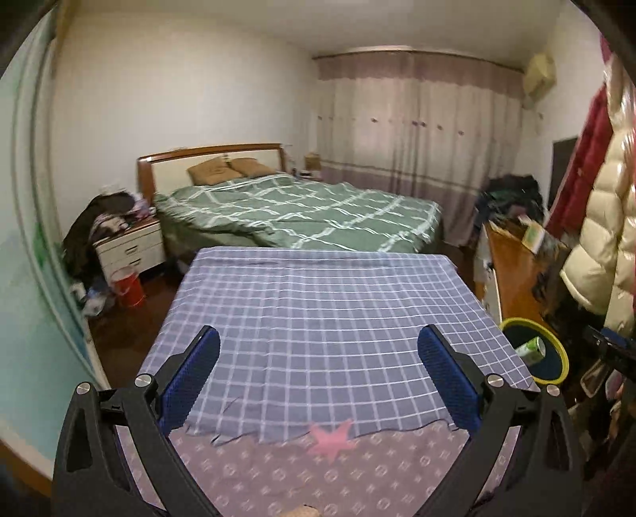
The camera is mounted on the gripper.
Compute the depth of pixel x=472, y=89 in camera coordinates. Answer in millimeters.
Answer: Around 1922 mm.
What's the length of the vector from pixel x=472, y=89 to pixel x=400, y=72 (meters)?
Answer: Around 0.955 m.
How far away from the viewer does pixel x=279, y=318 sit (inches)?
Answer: Around 15.6 in.
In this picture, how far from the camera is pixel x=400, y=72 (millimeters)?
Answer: Around 2315 mm.
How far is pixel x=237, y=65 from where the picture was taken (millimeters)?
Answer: Around 2026 mm.
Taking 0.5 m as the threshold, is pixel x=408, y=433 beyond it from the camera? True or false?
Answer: False.
